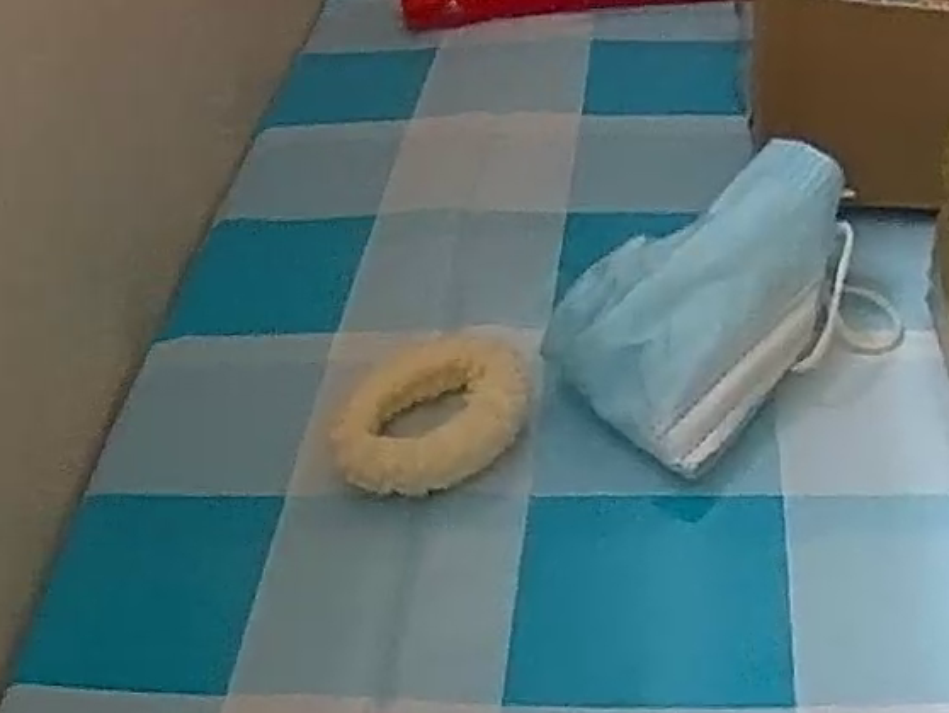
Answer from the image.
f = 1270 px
> Listing the blue mask and the cream scrunchie by position from left to right, someone accidentally reversed the order. Which ended up first, the cream scrunchie or the blue mask?
The blue mask
> If the cream scrunchie were shoved straight toward the blue mask, which way would it slide in the camera's view, left or right?
Right
